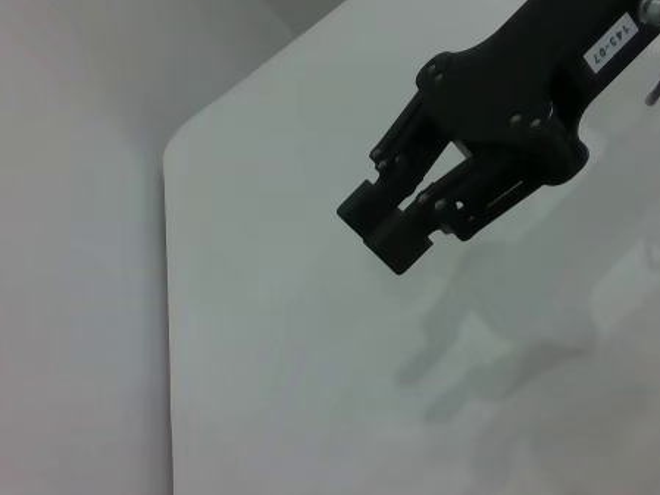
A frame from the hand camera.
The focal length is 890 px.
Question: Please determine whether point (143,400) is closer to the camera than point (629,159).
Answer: nope

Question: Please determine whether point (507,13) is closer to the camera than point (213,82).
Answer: yep

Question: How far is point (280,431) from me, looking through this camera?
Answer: 16.8 inches

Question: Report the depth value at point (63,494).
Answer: 16.3 inches

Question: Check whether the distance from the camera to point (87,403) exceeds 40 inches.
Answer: nope

